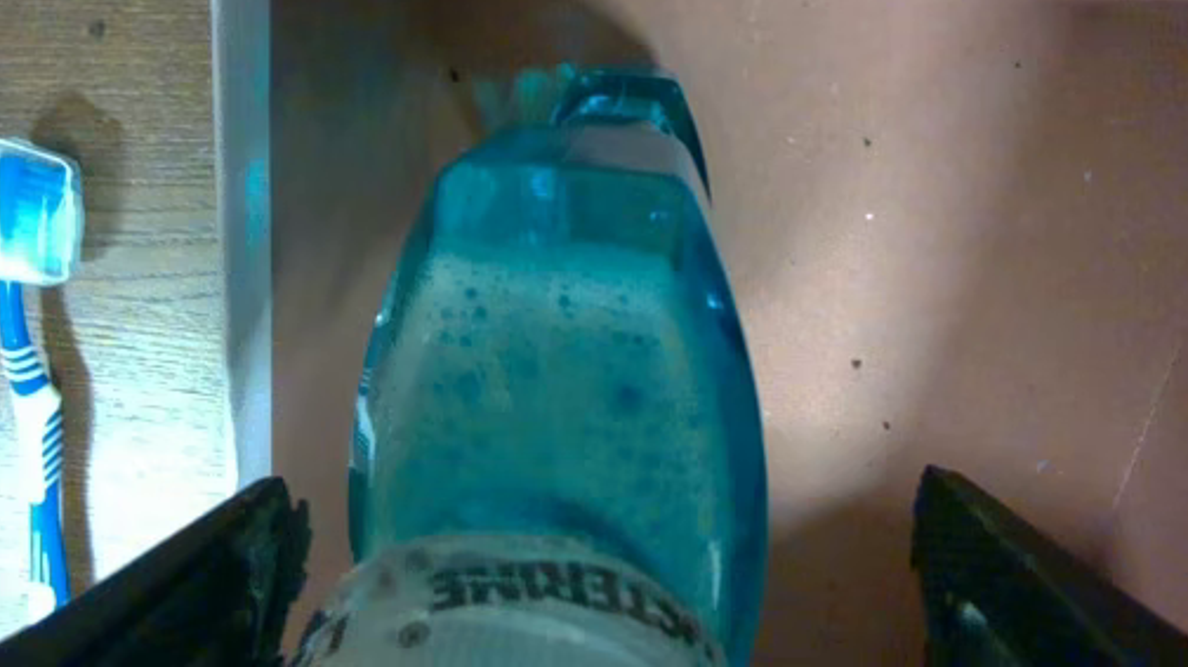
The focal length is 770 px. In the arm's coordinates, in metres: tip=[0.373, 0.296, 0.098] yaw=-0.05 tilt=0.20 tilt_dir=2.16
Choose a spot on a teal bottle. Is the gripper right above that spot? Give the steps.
Teal bottle: at (562, 420)
Going straight down, the gripper lands at: (630, 267)
Offset right in the image ≈ 0.000 m
Offset up in the image ≈ 0.021 m (measured parallel to the ground, though from here the point appears below the landing spot)
Image right, in the arm's axes = (cos(yaw), sin(yaw)) = (cos(-0.05), sin(-0.05)) = (0.999, -0.050)
Image up, in the arm's axes = (-sin(yaw), cos(yaw)) = (0.050, 0.999)
Move = offset right * image right + offset up * image up = 0.000 * (0.999, -0.050) + 0.021 * (0.050, 0.999) = (0.001, 0.021) m
Target = tip + move = (0.373, 0.296) + (0.001, 0.021) = (0.374, 0.317) m
Length of the move = sqrt(0.001^2 + 0.021^2) = 0.021 m
Lined up (within 0.02 m)? 0.021 >= 0.02, so no
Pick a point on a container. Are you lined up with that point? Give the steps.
Container: at (1012, 93)
Going straight down, the gripper lands at: (630, 267)
Offset right in the image ≈ 0.087 m
Offset up in the image ≈ 0.045 m
Image right, in the arm's axes = (cos(yaw), sin(yaw)) = (cos(-0.05), sin(-0.05)) = (0.999, -0.050)
Image up, in the arm's axes = (-sin(yaw), cos(yaw)) = (0.050, 0.999)
Move = offset right * image right + offset up * image up = 0.087 * (0.999, -0.050) + 0.045 * (0.050, 0.999) = (0.089, 0.041) m
Target = tip + move = (0.373, 0.296) + (0.089, 0.041) = (0.462, 0.337) m
Length of the move = sqrt(0.089^2 + 0.041^2) = 0.098 m
Lined up (within 0.02 m)? 0.098 >= 0.02, so no
